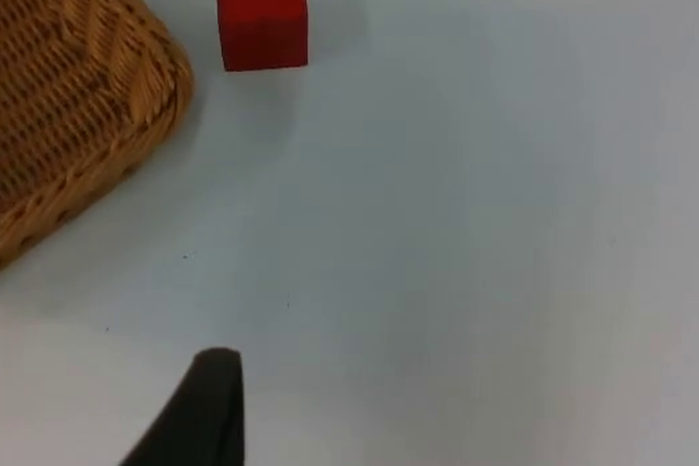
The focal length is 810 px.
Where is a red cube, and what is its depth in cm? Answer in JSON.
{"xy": [261, 7], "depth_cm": 42.8}
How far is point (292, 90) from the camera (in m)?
0.462
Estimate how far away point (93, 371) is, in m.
0.396
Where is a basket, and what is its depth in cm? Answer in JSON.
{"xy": [17, 77], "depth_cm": 45.9}
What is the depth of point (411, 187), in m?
0.433
